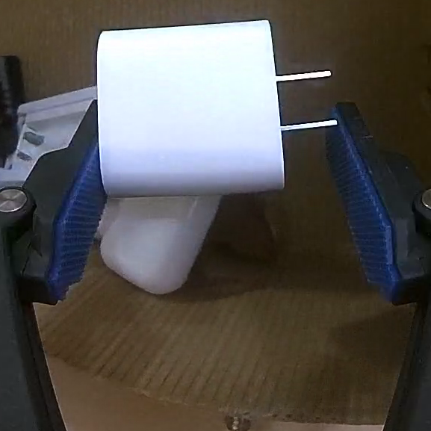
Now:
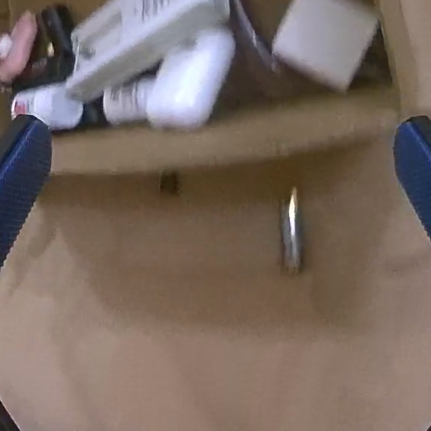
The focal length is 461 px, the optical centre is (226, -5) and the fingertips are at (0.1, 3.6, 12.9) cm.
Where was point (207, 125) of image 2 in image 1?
[172, 296]
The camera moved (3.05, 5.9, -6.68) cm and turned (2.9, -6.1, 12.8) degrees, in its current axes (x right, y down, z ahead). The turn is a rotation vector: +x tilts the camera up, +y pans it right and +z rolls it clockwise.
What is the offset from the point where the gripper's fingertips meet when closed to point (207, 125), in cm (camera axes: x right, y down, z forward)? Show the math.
Match in image 1: (172, 296)
Lens distortion: too large to triangulate
Estimated depth ≈ 20.9 cm
Right of the camera ≈ -0.9 cm
Down from the camera ≈ 6.1 cm
Offset = (right, down, depth) - fingertips = (-0.9, 6.1, 20.9) - (0.1, 3.6, 12.9) = (-1.0, 2.5, 8.0) cm
If I closed now, would that point be between the fingertips? no
